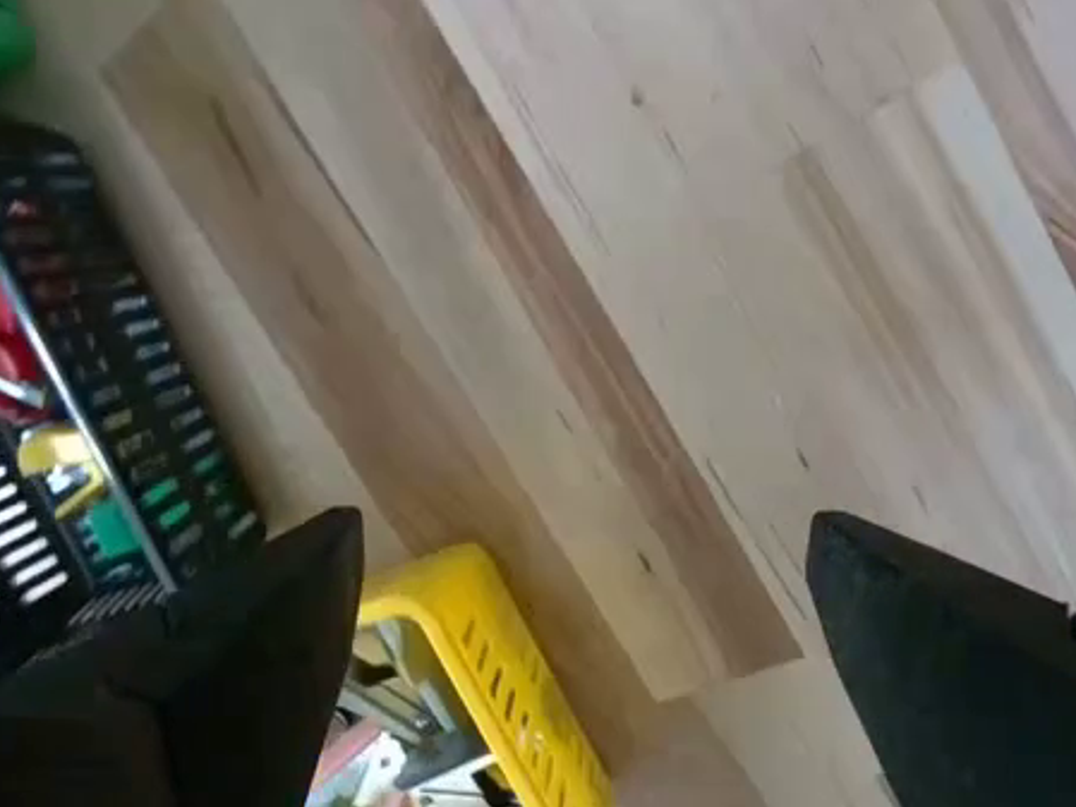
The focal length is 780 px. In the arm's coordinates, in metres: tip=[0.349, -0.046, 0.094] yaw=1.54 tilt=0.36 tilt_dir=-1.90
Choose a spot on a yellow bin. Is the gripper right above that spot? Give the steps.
Yellow bin: pixel (444, 595)
Where the gripper would land: (686, 420)
Offset right in the picture ≈ -0.046 m
Offset up in the picture ≈ -0.034 m
Picture right, in the arm's axes = (cos(yaw), sin(yaw)) = (cos(1.54), sin(1.54)) = (0.031, 1.000)
Picture up, in the arm's axes = (-sin(yaw), cos(yaw)) = (-1.000, 0.031)
Move = offset right × picture right + offset up × picture up = -0.046 × (0.031, 1.000) + (-0.034) × (-1.000, 0.031) = (0.033, -0.047) m
New position = tip + move = (0.349, -0.046) + (0.033, -0.047) = (0.382, -0.093) m
Distance to move = √(0.033² + (-0.047)²) = 0.057 m
Lined up (within 0.02 m)? 0.057 ≥ 0.02, so no
